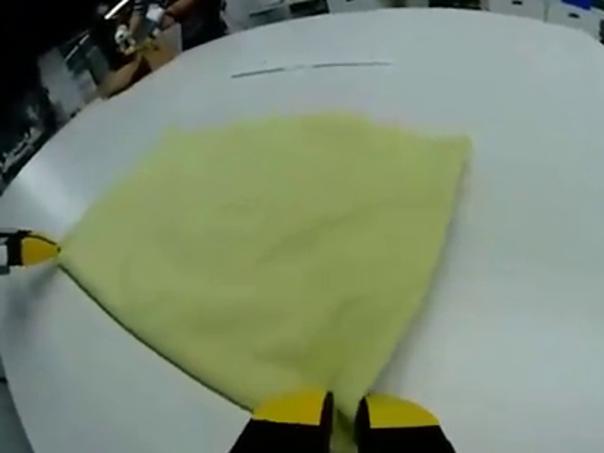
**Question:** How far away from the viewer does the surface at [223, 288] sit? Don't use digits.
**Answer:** sixteen centimetres

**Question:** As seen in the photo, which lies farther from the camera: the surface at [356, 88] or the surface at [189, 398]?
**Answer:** the surface at [356, 88]

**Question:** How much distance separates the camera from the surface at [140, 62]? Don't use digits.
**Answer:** one hundred seven centimetres

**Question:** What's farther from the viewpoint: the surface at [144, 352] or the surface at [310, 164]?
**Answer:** the surface at [310, 164]

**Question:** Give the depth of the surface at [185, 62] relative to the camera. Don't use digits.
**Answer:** ninety-five centimetres

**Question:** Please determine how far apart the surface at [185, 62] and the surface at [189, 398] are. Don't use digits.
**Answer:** one hundred twelve centimetres

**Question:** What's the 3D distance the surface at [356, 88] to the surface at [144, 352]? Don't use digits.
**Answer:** thirty-three centimetres

